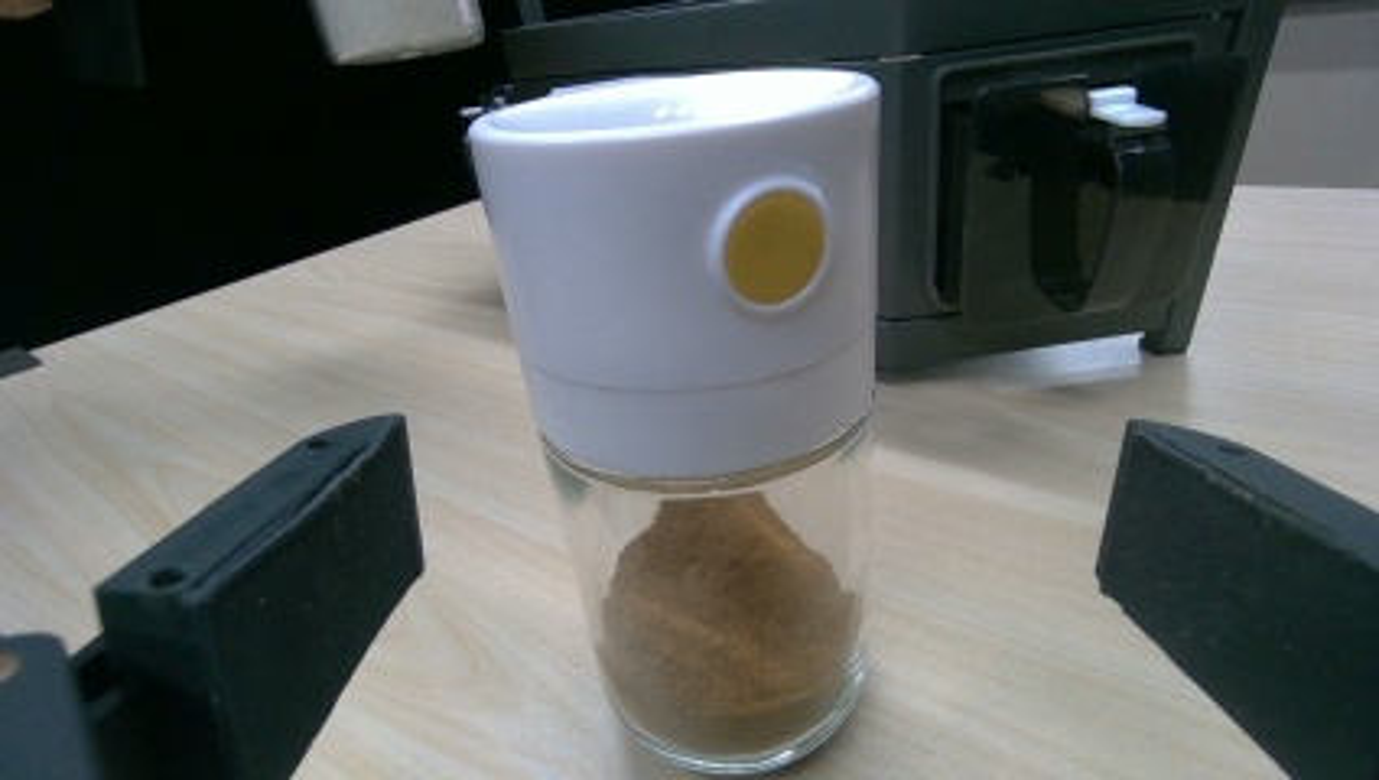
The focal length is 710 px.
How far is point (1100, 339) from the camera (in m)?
0.307
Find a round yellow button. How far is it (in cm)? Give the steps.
Position in the image: (772, 255)
Edges: (775, 193), (775, 303)
Span in the image = 303 - 193 = 110 px
Actual span ≈ 1.4 cm
Depth = focal length * actual span / span in the image = 710 * 1.4 / 110 = 9.0 cm
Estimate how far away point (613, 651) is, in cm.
13.6
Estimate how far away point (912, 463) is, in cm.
24.2
